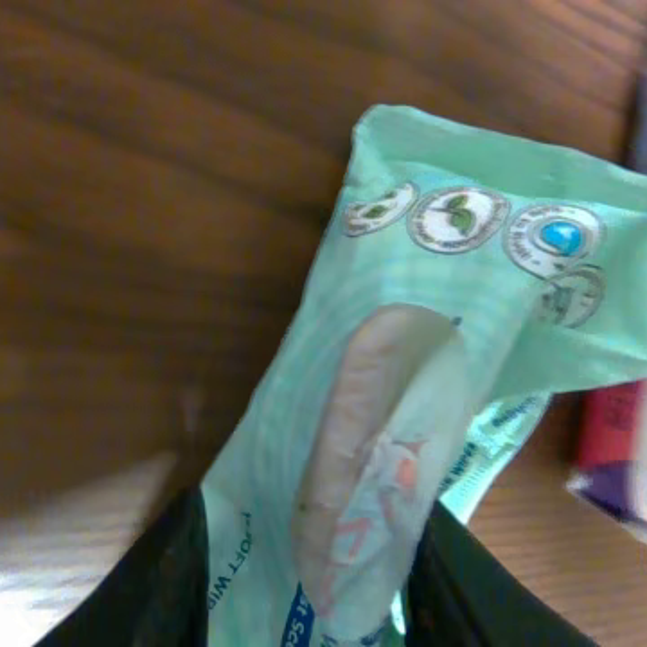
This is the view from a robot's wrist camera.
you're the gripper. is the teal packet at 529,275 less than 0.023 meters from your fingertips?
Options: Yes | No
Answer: No
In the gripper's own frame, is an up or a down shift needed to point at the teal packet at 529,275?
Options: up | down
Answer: up
